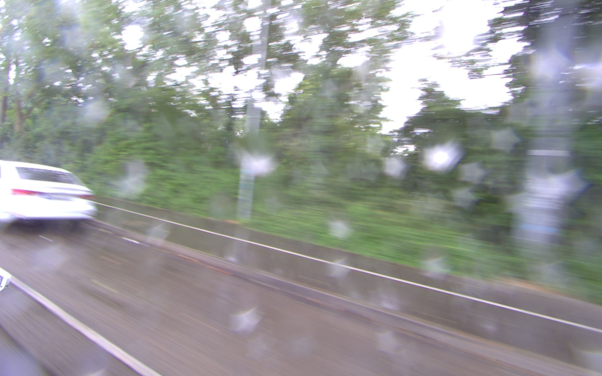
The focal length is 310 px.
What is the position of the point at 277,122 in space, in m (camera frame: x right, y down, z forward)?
(-1.07, -2.84, 14.11)

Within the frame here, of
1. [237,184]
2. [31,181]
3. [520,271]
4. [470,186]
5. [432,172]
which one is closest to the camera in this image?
[31,181]

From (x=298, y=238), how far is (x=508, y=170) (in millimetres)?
5686

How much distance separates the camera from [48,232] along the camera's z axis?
6.79m

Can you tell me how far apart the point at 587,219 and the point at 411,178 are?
17.1 feet

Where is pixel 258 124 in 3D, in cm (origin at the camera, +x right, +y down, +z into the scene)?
(-192, -279, 1438)

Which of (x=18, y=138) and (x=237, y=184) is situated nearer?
(x=237, y=184)

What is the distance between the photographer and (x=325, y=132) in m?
9.81

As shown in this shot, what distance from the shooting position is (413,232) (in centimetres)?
762

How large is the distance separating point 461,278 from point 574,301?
6.24 feet

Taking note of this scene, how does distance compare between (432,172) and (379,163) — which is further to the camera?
(379,163)

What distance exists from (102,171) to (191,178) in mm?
5616

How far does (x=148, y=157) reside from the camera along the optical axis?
44.7 ft

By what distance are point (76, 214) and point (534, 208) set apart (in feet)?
34.1

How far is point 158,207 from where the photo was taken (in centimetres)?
1238

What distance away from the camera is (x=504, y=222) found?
804 centimetres

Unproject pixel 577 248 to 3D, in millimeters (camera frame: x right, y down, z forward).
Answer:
(6618, 1388, 7380)

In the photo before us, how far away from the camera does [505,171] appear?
7.96 meters

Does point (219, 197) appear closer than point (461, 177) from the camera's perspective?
No

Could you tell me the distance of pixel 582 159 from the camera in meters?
8.24

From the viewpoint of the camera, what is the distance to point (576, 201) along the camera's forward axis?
705 centimetres

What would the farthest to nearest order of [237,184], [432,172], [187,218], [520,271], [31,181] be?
[237,184]
[187,218]
[432,172]
[520,271]
[31,181]

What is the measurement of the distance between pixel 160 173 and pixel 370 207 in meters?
9.09
